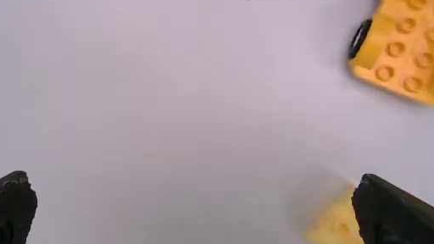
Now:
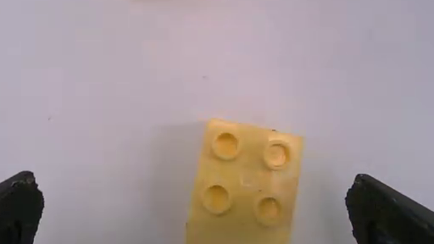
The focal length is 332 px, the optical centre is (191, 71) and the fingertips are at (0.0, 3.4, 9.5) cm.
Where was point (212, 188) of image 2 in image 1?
[341, 224]
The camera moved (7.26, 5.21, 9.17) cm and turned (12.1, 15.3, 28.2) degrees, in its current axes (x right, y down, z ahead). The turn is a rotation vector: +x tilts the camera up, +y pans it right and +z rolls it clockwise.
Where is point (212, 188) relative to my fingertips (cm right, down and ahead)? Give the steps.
Same point in image 1: (341, 224)
Lens distortion: small
Without the rotation = (341, 224) rotated by (-12.1, -15.3, -28.2) degrees = (324, 222)
Shift in x = 324 - 212 = 112 px
Pixels from centre = 324 - 191 = 133 px
Depth = (focal length * move right - pixels from centre * move ahead) / shift = (332 * 7.26 - 133 * 9.17) / 112 = (2410.32 - 1219.61) / 112 = 1190.71 / 112 = 10.6 cm
Right of the camera = (x - centre x) * depth / focal length = (212 - 191) * 10.6 / 332 = 0.7 cm
Down from the camera = (y - centre y) * depth / focal length = (188 - 71) * 10.6 / 332 = 3.7 cm
Offset = (right, down, depth) - fingertips = (0.7, 3.7, 10.6) - (0.0, 3.4, 9.5) = (0.7, 0.3, 1.1) cm
Is that point where the fingertips would close? maybe
